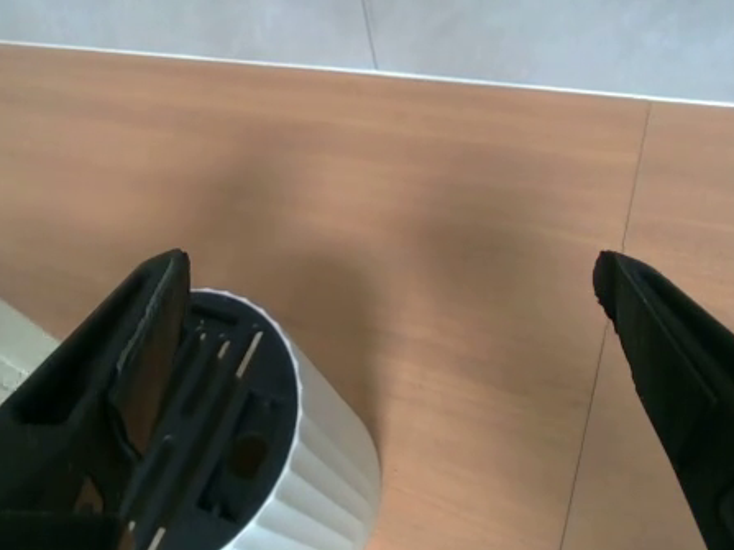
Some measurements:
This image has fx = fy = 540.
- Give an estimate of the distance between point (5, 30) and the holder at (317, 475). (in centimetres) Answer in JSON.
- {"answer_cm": 99.0}
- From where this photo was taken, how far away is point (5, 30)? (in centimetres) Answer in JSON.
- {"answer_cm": 88.7}
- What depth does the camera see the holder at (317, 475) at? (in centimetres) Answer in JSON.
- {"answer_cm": 26.8}
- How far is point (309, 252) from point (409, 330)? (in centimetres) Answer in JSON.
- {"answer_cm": 13.8}
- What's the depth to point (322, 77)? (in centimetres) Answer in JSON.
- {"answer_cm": 70.5}
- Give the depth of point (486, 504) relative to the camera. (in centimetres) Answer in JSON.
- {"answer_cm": 39.3}
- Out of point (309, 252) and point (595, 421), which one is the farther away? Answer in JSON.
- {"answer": "point (309, 252)"}
